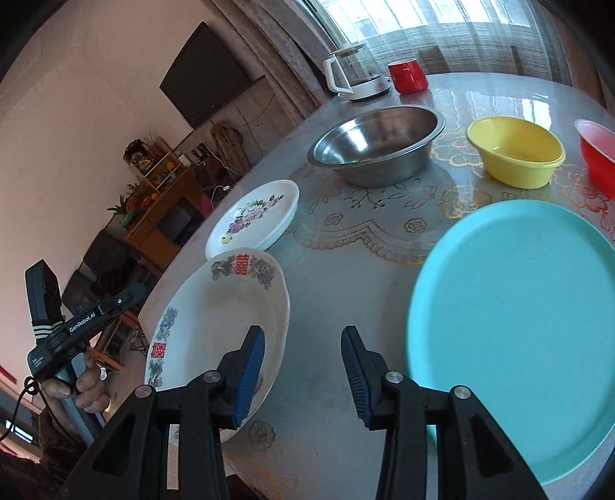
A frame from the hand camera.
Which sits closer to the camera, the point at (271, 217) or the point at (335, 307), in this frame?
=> point at (335, 307)
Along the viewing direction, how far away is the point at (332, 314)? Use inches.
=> 7.2
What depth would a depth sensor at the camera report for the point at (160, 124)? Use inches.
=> 78.7
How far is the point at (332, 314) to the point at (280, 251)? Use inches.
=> 4.4
